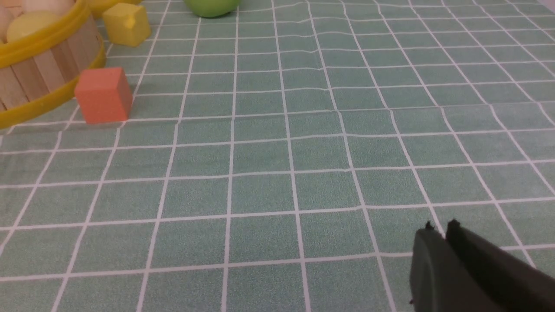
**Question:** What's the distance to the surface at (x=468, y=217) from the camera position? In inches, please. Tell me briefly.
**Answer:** The camera sees the surface at (x=468, y=217) at a depth of 10.7 inches.

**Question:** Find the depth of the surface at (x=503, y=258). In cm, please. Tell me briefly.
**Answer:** The surface at (x=503, y=258) lies at roughly 9.2 centimeters from the camera.

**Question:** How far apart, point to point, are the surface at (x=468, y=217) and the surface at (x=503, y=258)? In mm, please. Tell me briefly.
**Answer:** Going straight from the surface at (x=468, y=217) to the surface at (x=503, y=258) covers 197 millimeters.

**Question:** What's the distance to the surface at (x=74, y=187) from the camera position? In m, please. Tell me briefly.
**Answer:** The surface at (x=74, y=187) lies at roughly 0.296 meters from the camera.

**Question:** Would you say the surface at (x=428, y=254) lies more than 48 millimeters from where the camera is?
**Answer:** Yes.

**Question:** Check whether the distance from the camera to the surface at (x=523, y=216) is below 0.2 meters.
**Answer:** No.

